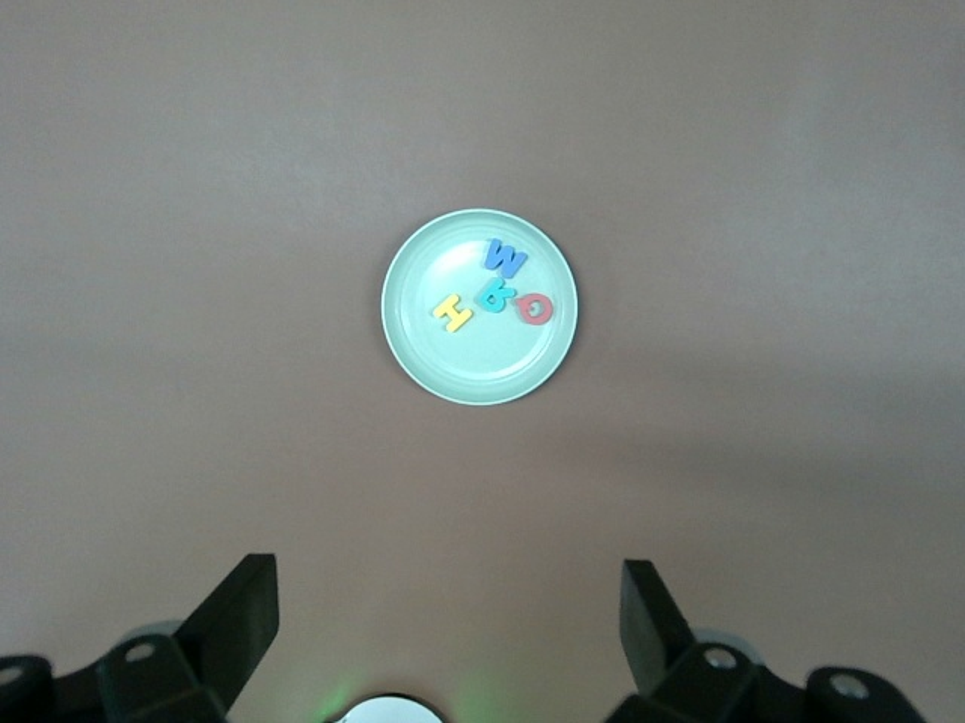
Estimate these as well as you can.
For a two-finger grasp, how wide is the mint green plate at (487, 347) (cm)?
~19.9 centimeters
